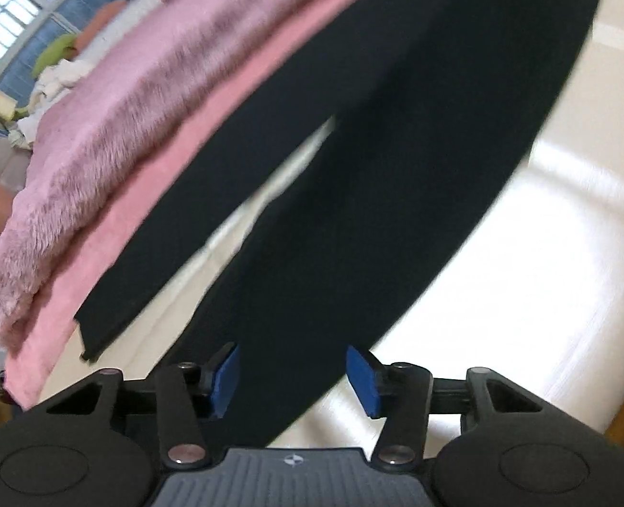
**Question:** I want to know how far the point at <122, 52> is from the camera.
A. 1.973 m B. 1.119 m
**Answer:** B. 1.119 m

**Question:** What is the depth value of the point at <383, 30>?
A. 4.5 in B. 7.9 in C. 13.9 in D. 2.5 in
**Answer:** C. 13.9 in

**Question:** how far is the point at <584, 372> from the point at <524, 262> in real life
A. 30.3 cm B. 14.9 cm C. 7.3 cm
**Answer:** C. 7.3 cm

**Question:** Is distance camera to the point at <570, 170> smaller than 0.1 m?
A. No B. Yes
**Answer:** A. No

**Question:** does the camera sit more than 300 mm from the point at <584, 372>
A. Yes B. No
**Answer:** B. No

